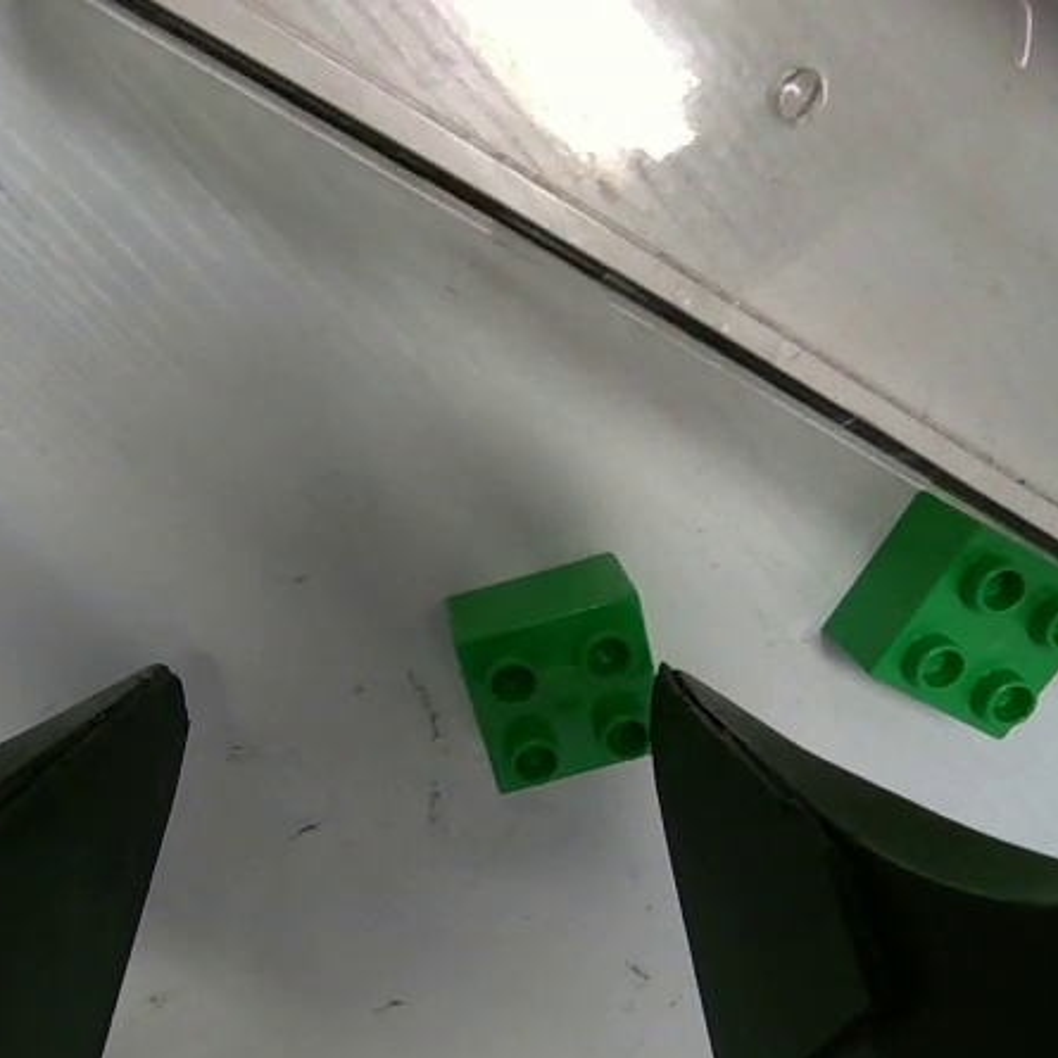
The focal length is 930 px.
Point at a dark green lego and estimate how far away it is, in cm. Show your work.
Pixel: (959, 616)
Opposite edges: (923, 700), (1009, 538)
Apparent size = √((1009 - 923)² + (700 - 538)²) = 183 px
True size ≈ 3.0 cm
Depth = focal length · true size / apparent size = 930 · 3.0 / 183 = 15.2 cm
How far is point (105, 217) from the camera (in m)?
0.14
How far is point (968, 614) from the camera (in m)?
0.16
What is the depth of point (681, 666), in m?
0.18
